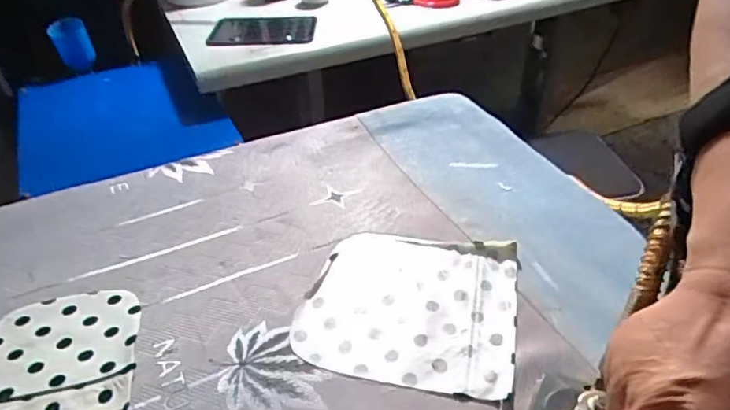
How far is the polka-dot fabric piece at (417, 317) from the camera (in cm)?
46.1
